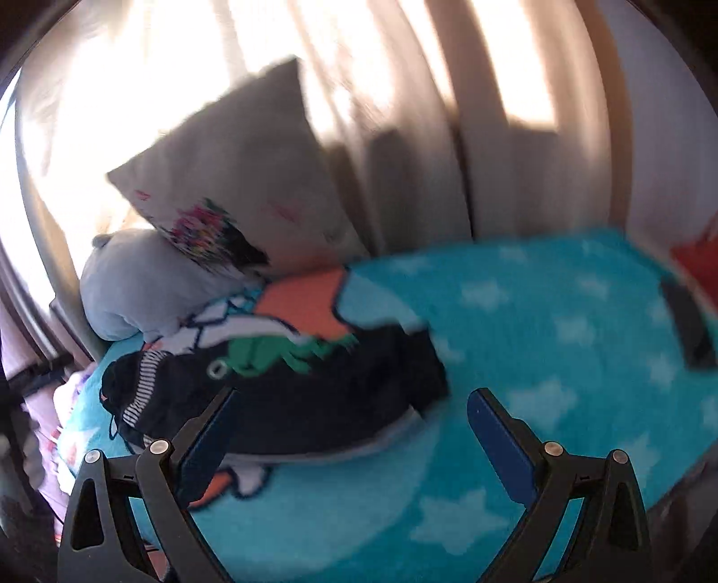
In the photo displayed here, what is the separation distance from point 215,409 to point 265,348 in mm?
210

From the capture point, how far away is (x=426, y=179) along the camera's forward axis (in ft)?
1.164

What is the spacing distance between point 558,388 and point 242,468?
0.289 m

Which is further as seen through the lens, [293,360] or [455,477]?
[293,360]

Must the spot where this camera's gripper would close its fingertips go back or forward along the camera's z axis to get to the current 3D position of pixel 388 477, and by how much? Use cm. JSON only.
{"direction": "forward", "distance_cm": 4.9}

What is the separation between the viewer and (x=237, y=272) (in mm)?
425

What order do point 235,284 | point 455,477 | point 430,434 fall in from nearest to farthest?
point 455,477
point 430,434
point 235,284

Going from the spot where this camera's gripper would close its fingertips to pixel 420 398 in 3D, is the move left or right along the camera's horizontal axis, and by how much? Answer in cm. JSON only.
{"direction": "right", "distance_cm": 5.1}

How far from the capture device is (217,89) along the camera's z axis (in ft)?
0.832

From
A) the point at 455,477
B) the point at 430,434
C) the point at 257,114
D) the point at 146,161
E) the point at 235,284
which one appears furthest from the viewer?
the point at 235,284

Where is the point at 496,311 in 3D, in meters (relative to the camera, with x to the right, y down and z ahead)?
(0.156, 0.004, 0.275)

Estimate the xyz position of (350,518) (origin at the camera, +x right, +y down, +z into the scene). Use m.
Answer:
(-0.003, 0.153, 0.158)

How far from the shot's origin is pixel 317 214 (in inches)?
13.35

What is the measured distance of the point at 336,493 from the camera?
17.5cm

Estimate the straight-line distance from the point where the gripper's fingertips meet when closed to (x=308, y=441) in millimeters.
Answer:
93

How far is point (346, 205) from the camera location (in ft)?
1.244

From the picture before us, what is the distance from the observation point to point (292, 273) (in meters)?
0.426

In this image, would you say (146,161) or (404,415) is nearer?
(404,415)

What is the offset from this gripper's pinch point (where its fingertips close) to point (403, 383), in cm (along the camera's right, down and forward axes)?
(3.8, 2.4, 8.3)

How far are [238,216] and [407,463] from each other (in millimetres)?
327

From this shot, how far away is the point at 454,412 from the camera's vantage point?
20.5 centimetres

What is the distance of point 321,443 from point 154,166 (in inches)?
14.96

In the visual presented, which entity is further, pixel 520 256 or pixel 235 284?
pixel 235 284

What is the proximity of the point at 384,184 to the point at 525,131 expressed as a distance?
25.1 cm

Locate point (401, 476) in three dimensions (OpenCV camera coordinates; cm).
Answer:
(3.5, 12.6, 17.6)

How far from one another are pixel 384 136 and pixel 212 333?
38.2cm

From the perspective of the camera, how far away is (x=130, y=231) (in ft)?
1.253
